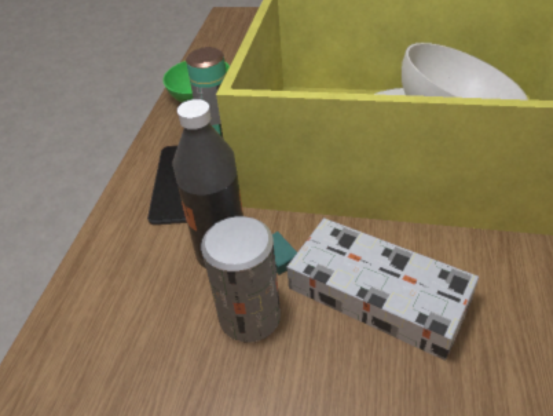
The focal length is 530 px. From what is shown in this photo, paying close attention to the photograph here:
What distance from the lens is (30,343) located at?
562 mm

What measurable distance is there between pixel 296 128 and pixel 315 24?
28.9 centimetres

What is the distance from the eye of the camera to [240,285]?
0.480 m

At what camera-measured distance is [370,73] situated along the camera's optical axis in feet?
2.768

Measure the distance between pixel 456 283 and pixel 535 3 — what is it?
430mm

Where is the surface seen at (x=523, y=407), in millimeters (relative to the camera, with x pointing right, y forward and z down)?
(216, 488, 174)

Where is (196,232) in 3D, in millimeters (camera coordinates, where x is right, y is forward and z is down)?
(-88, 580, 26)

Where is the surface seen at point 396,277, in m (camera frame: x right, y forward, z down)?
(0.121, 0.549, 0.070)

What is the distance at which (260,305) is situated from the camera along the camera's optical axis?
50.7 cm

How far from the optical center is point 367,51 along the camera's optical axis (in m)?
0.818

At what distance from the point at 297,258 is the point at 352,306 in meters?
0.076

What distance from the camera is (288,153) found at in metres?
0.615

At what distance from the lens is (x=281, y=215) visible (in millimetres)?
677

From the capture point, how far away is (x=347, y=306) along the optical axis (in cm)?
55.4

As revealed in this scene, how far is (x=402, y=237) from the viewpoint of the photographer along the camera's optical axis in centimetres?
63.8
